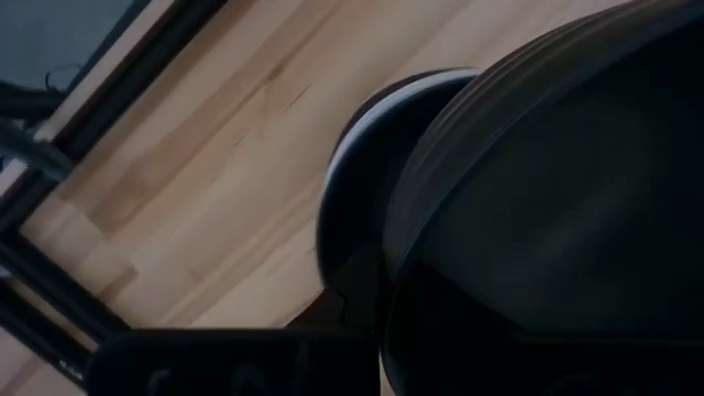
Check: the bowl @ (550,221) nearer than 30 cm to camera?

Yes

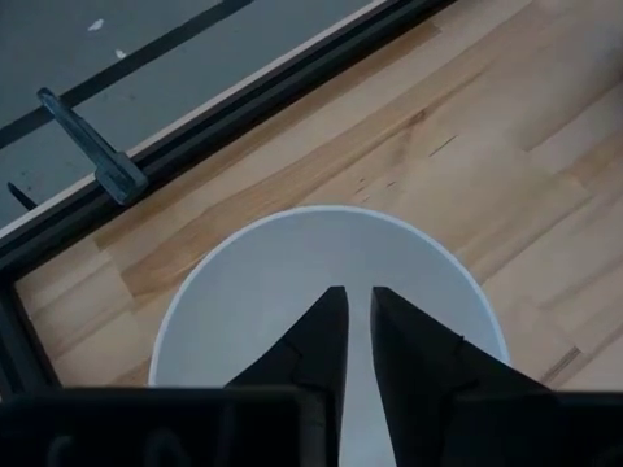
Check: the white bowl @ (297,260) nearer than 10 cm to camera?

No

